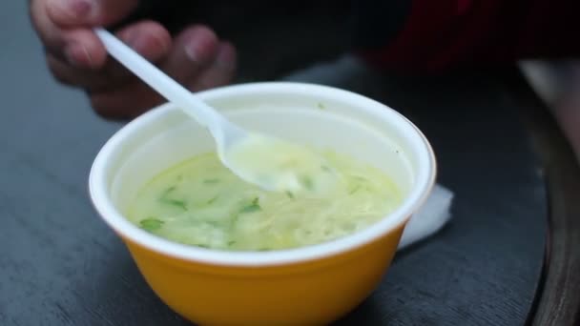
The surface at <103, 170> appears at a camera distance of 36.1 centimeters.
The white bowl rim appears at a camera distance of 31.4 centimeters.
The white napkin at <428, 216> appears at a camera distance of 41.4 centimeters.
